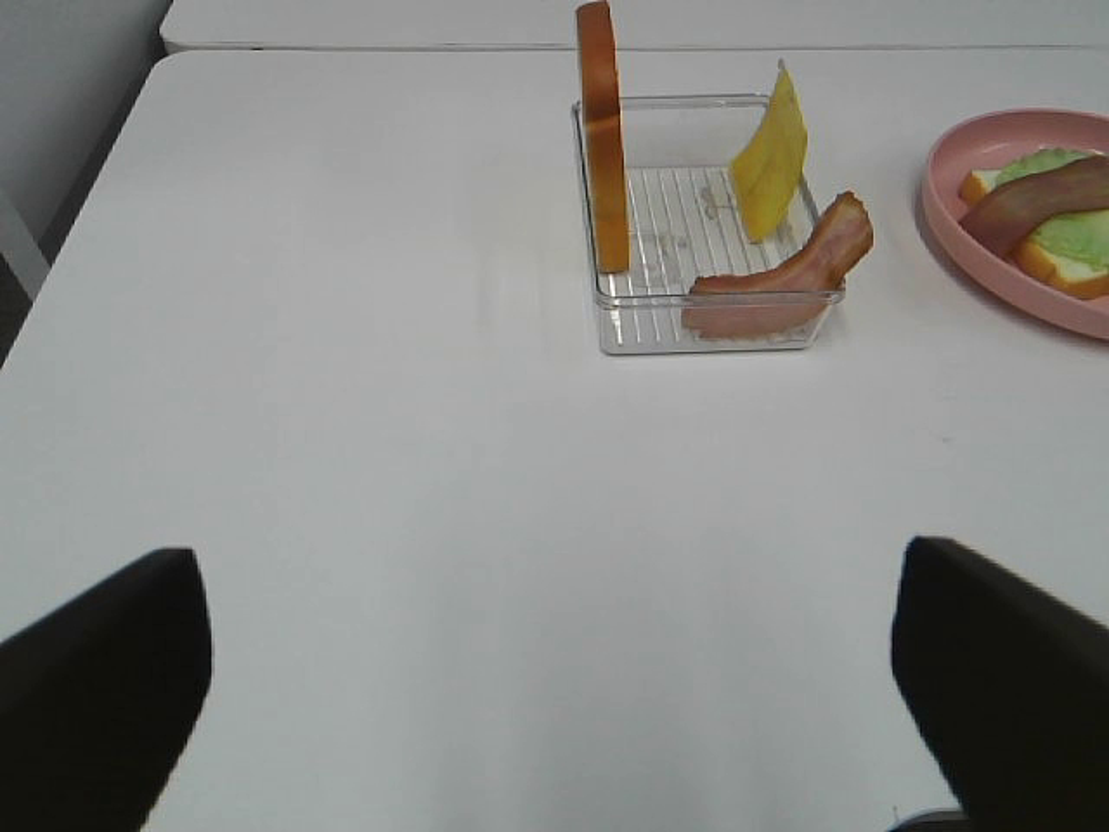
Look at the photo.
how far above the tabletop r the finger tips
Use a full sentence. The fingertips are 24.7 centimeters off the tabletop.
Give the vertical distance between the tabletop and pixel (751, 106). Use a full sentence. Pixel (751, 106) is 4.2 centimeters above the tabletop.
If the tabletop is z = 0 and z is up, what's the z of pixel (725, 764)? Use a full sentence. Relative to the tabletop, the height of pixel (725, 764) is 0.0 centimeters.
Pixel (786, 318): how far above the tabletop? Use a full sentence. Pixel (786, 318) is 2.8 centimeters above the tabletop.
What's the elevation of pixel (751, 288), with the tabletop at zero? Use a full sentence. Pixel (751, 288) is 3.6 centimeters above the tabletop.
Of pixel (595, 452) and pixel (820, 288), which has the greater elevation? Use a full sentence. Of pixel (595, 452) and pixel (820, 288), pixel (820, 288) is higher.
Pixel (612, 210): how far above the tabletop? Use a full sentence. Relative to the tabletop, the height of pixel (612, 210) is 5.1 centimeters.
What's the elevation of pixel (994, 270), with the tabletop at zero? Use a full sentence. Relative to the tabletop, the height of pixel (994, 270) is 2.6 centimeters.
